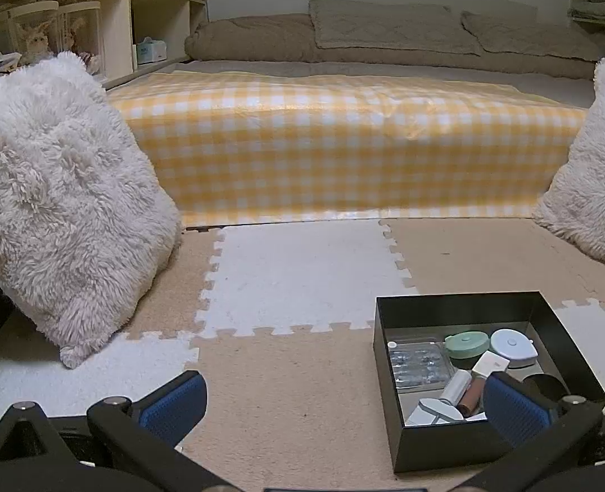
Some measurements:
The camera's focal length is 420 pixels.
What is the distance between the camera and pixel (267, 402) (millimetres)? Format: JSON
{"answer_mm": 404}
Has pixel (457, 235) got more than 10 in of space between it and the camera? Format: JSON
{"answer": true}
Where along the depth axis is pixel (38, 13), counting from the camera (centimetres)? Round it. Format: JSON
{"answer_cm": 64}
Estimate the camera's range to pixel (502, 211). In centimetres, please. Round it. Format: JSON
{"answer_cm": 76}
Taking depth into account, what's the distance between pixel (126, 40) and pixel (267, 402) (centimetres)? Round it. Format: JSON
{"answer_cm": 99}
